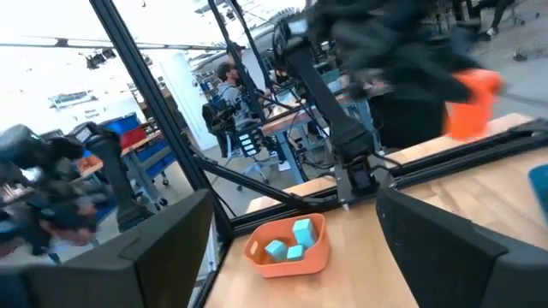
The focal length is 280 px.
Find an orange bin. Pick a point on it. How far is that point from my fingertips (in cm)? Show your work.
Where the fingertips would meet: at (299, 198), depth ≈ 10.9 cm
Orange bin: at (276, 230), depth ≈ 56.0 cm
Ahead = object depth - fingertip depth = 56.0 - 10.9 = 45.1 cm
Right of the fingertips ≈ -0.2 cm
Down from the fingertips ≈ 14.1 cm
Total distance = √(ahead² + right² + down²) = √(45.1² + (-0.2)² + 14.1²) = 47.3 cm
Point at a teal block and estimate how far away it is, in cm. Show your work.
Location: (303, 227)
Edges: (294, 237), (314, 230)
Span in pixels = √((314 - 294)² + (237 - 230)²) = 21 px
True span ≈ 3.9 cm
Distance = focal length × true span / span in pixels = 280 × 3.9 / 21 = 52.0 cm
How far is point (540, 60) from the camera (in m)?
3.114
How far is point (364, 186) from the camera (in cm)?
60.0
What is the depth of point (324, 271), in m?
0.467
